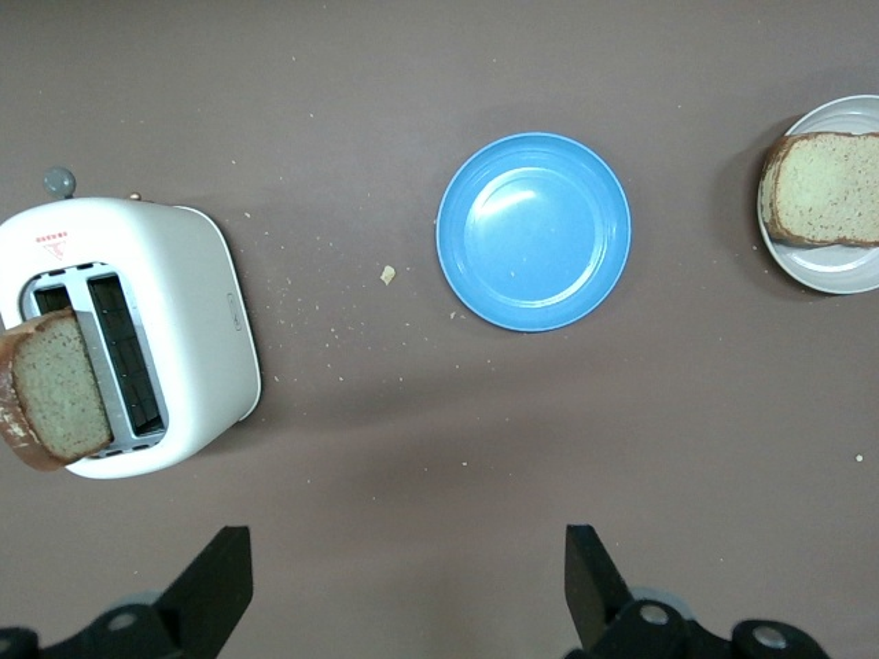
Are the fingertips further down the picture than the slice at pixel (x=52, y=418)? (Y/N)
Y
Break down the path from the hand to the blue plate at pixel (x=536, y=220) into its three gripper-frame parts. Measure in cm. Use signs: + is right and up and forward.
+10.5, +14.7, +40.2
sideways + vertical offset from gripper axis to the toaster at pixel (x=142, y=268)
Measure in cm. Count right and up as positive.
-21.9, +9.2
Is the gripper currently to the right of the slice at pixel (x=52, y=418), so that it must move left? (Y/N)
Y
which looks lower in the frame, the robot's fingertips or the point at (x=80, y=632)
the point at (x=80, y=632)
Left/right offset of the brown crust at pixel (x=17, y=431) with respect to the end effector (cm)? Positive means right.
-26.8
